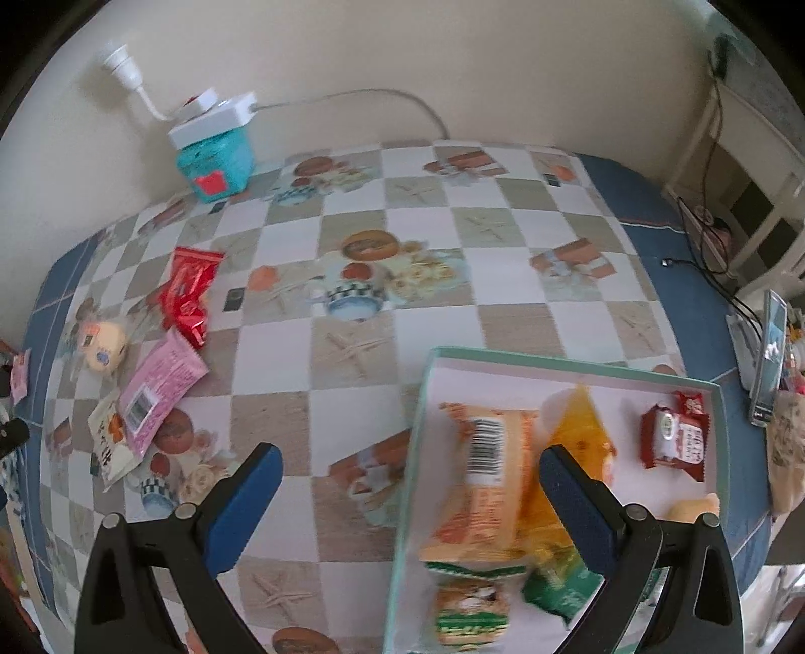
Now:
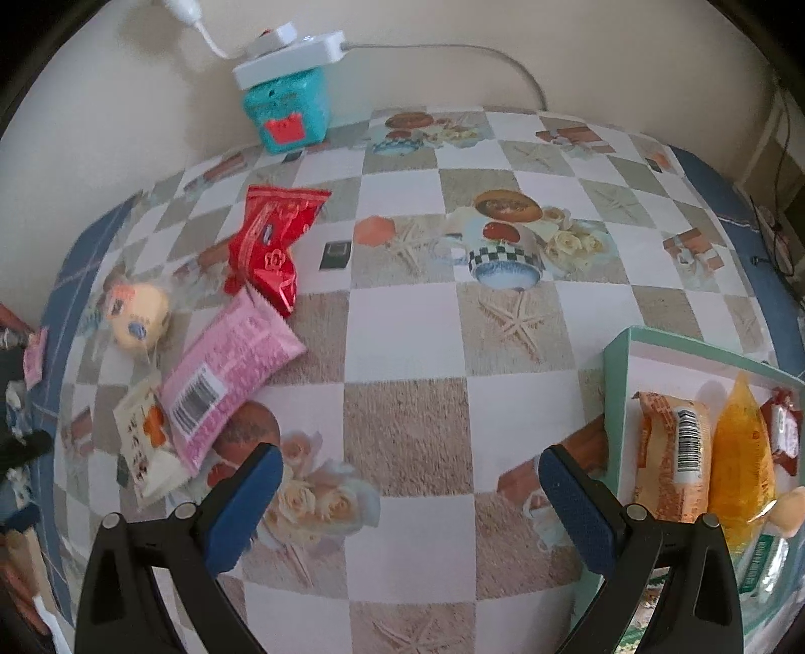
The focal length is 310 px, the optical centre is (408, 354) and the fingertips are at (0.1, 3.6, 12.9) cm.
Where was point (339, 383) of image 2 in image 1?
[229, 395]
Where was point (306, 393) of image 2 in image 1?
[209, 402]
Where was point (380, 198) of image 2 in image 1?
[271, 248]
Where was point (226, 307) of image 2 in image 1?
[159, 342]
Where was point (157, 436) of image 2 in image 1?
[117, 435]
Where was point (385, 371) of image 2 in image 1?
[257, 387]
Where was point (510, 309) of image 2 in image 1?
[350, 337]
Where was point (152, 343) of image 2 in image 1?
[113, 367]
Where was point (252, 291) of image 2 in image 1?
[175, 331]
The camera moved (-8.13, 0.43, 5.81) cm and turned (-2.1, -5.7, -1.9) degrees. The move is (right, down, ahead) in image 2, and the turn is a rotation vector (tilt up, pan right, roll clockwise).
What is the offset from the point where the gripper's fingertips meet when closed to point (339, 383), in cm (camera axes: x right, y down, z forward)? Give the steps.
Match in image 1: (229, 395)
Lens distortion: too large to triangulate
Estimated depth ≈ 16.8 cm
Right of the camera = (x - centre x) × depth / focal length = (339 - 408) × 16.8 / 310 = -3.7 cm
Down from the camera = (y - centre y) × depth / focal length = (383 - 354) × 16.8 / 310 = 1.6 cm
From the fingertips = (right, down, depth) - fingertips = (-3.7, 1.6, 16.8) - (0.1, 3.6, 12.9) = (-3.8, -2.0, 3.9) cm
Would the fingertips close on that exact spot? no
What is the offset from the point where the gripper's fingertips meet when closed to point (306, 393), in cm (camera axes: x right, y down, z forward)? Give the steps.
Match in image 1: (209, 402)
Lens distortion: too large to triangulate
Estimated depth ≈ 16.7 cm
Right of the camera ≈ -5.7 cm
Down from the camera ≈ 2.2 cm
From the fingertips = (right, down, depth) - fingertips = (-5.7, 2.2, 16.7) - (0.1, 3.6, 12.9) = (-5.8, -1.4, 3.8) cm
Would the fingertips close on that exact spot? no
